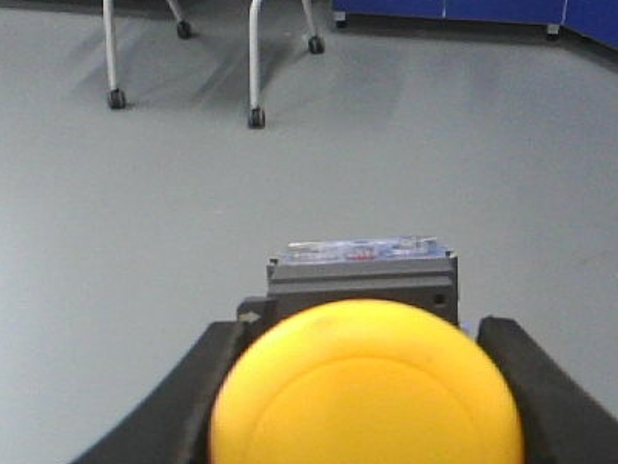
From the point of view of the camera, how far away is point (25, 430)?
139.9 centimetres

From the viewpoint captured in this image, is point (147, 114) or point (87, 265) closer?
point (87, 265)

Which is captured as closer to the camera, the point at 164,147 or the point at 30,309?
the point at 30,309

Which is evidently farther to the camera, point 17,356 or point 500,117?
point 500,117

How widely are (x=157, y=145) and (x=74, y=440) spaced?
0.96 meters

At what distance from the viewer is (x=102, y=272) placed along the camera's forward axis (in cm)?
172.2

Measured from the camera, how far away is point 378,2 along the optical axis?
261.3 centimetres

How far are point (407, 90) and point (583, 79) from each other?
560 mm

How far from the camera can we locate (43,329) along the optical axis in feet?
5.22

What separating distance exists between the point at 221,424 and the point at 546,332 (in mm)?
1518

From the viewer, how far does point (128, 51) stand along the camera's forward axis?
2617 mm

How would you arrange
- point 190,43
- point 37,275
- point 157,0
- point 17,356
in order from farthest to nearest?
point 157,0, point 190,43, point 37,275, point 17,356

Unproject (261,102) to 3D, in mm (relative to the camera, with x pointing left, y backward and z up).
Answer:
(144, -2301, 391)

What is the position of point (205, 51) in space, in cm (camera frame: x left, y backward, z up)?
(35.0, -259.8, 61.4)

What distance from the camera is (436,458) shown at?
0.09 m

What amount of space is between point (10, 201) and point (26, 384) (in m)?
0.63

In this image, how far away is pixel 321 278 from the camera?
5.19 inches

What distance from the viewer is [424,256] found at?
0.15 m

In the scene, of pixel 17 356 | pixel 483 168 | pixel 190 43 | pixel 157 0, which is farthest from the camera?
pixel 157 0

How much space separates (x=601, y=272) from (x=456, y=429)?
1686mm

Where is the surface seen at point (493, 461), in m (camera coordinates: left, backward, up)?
(-0.021, -0.089, -0.026)

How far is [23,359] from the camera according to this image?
1.53m

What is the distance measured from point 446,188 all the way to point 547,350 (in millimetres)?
563
